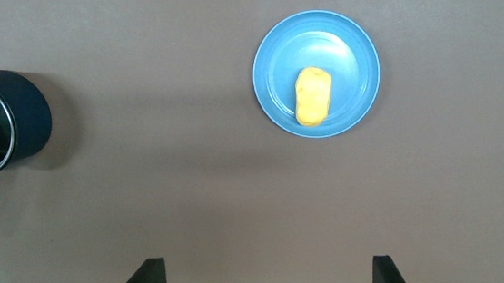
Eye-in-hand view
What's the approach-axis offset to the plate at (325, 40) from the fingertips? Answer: 40.8 cm
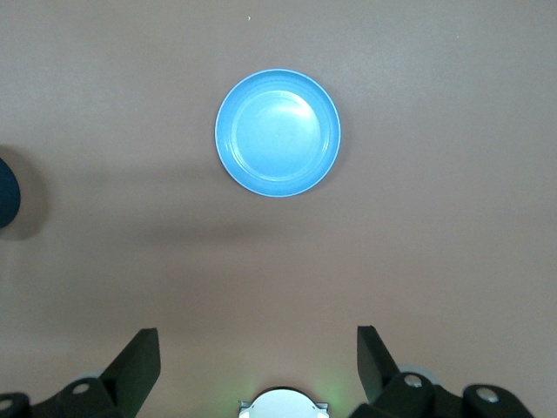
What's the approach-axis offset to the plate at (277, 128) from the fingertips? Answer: 39.8 cm
